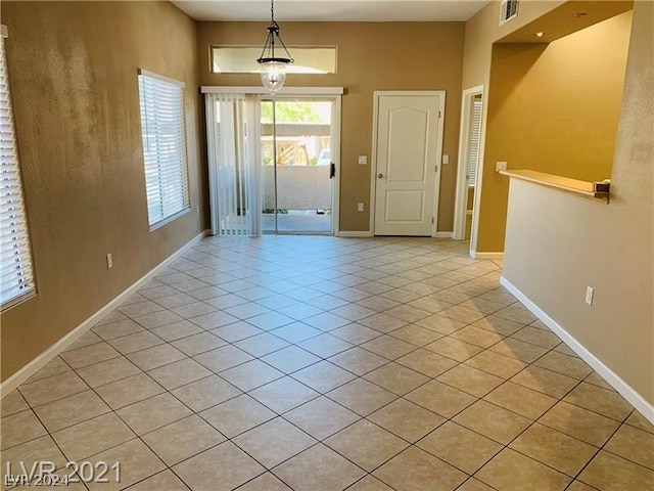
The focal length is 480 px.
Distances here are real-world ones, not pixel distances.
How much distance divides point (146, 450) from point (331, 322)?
6.06ft

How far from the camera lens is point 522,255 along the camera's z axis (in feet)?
14.2

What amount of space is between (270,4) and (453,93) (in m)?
2.70

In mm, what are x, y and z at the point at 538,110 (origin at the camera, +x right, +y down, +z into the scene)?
(2351, -1497, 5297)

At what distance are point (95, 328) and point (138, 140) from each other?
1919 millimetres

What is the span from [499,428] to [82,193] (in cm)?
325

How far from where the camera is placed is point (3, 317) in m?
2.69

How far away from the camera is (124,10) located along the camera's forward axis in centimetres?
424

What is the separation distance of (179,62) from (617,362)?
17.8ft

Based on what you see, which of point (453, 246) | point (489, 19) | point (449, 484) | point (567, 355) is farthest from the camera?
point (453, 246)

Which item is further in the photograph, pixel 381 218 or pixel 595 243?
pixel 381 218

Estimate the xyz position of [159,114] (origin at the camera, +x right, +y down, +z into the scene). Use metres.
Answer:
(-1.84, -1.45, 5.25)

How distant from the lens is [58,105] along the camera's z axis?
3.26 meters

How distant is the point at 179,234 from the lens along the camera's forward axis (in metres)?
5.86

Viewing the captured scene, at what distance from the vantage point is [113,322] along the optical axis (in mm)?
3822

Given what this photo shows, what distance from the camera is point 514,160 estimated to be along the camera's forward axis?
5.43 metres

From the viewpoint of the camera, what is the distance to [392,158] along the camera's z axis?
268 inches

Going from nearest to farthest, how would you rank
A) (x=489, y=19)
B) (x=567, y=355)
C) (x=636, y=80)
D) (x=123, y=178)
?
(x=636, y=80), (x=567, y=355), (x=123, y=178), (x=489, y=19)

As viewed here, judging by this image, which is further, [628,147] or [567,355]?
[567,355]

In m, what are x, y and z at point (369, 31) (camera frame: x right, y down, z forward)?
(0.57, -2.89, 6.43)

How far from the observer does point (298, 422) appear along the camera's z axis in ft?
8.17

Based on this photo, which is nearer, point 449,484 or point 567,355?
point 449,484

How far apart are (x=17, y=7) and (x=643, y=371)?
13.6 ft
